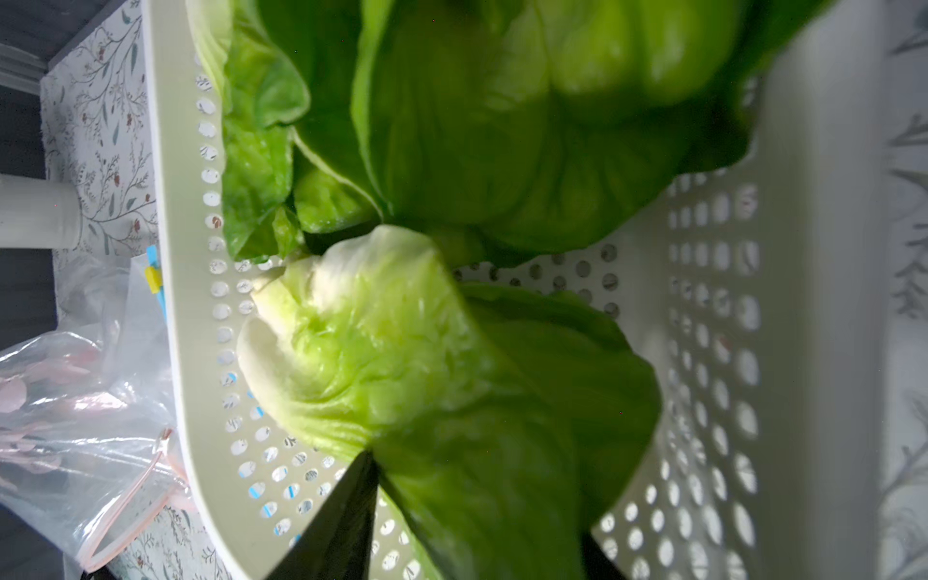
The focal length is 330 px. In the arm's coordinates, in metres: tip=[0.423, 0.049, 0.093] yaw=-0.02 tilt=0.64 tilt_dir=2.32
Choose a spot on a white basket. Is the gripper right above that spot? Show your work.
White basket: at (765, 443)
Spot straight below the gripper: (451, 470)
Gap right in the picture ≈ 0.071 m
Gap up in the picture ≈ 0.021 m
Picture right, in the arm's axes = (cos(yaw), sin(yaw)) = (cos(-0.02), sin(-0.02)) = (1.000, -0.020)
Picture up, in the arm's axes = (-sin(yaw), cos(yaw)) = (0.020, 1.000)
Move = gap right × picture right + gap up × picture up = 0.071 × (1.000, -0.020) + 0.021 × (0.020, 1.000) = (0.071, 0.020) m
New position = tip + move = (0.423, 0.049) + (0.071, 0.020) = (0.494, 0.069) m
Distance to move = √(0.071² + 0.020²) = 0.074 m
Lined up (within 0.02 m)? 0.074 ≥ 0.02, so no
